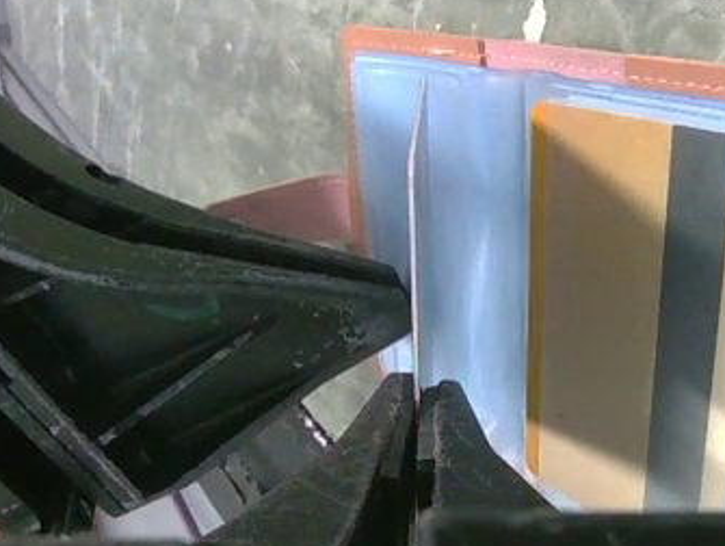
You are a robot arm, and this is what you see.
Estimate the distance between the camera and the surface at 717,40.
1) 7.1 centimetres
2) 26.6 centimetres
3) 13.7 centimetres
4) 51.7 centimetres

3) 13.7 centimetres

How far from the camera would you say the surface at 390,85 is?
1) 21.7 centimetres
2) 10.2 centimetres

1) 21.7 centimetres

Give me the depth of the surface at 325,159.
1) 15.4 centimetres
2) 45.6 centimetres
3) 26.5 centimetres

3) 26.5 centimetres

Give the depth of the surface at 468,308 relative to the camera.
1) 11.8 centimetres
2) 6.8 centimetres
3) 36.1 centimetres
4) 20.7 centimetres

4) 20.7 centimetres

